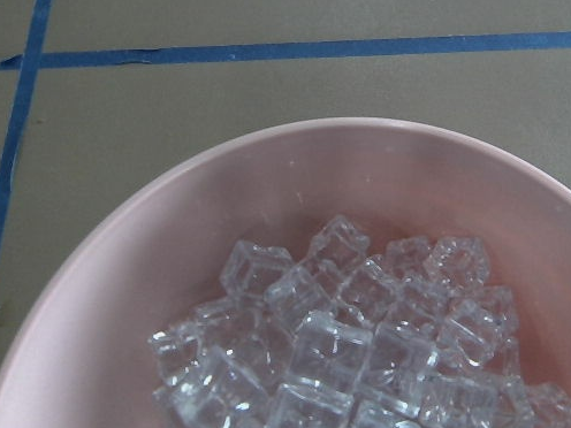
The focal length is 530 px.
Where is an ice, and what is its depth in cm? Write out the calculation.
Location: (329, 350)
Endpoints: (295, 345), (362, 361)
Size in pixels = √((362 - 295)² + (361 - 345)²) = 69 px
True size ≈ 2.5 cm
Distance = focal length · true size / size in pixels = 530 · 2.5 / 69 = 19.2 cm
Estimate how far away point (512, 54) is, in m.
0.294
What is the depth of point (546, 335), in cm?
20.3
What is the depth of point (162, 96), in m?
0.289
